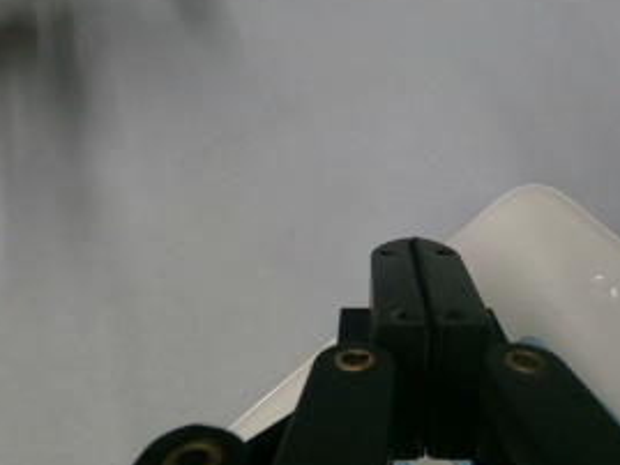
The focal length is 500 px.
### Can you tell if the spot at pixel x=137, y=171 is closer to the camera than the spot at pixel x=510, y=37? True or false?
false

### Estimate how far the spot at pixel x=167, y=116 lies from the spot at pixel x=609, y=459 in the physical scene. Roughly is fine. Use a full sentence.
The 3D distance between the spot at pixel x=609, y=459 and the spot at pixel x=167, y=116 comes to 214 millimetres.

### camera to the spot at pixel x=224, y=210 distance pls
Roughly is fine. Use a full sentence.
Judging by eye, the spot at pixel x=224, y=210 is 194 millimetres from the camera.

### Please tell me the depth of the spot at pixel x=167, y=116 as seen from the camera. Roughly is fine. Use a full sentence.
The z-distance from the camera to the spot at pixel x=167, y=116 is 226 millimetres.

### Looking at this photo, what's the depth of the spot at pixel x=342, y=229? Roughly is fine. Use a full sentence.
Along the camera's viewing axis, the spot at pixel x=342, y=229 is 175 millimetres out.

